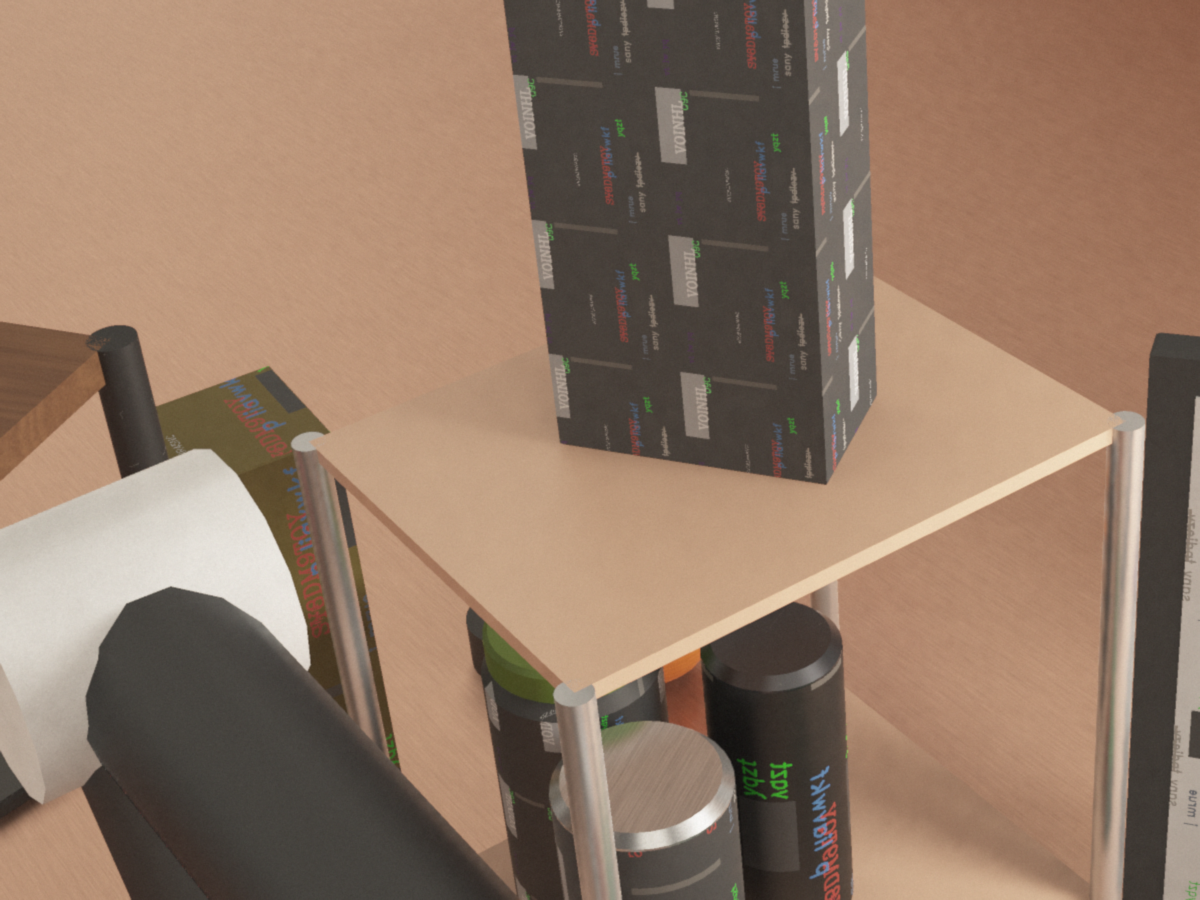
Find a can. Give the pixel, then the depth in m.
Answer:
(785, 751), 0.806 m

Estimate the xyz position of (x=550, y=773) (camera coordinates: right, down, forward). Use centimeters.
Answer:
(-1.8, 12.1, 81.5)

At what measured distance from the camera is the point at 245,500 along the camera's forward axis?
528 millimetres

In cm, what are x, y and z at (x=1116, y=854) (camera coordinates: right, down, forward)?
(20.0, 15.7, 84.6)

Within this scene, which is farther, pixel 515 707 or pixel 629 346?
pixel 515 707

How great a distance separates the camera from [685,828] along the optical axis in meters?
0.75

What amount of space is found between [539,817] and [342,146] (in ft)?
2.62

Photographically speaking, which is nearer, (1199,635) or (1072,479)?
(1199,635)

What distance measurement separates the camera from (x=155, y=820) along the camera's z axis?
1.604ft

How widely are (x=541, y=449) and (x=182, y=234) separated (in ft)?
2.42

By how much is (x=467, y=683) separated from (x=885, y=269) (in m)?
0.43

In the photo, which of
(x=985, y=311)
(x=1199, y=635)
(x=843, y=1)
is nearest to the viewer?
(x=1199, y=635)

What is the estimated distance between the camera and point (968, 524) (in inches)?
42.94

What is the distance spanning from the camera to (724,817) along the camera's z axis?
2.493ft

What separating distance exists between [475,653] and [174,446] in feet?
0.74

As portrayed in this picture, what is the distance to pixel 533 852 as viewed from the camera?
2.775ft

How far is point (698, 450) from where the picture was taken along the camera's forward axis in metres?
0.74

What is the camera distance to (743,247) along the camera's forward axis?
688 mm
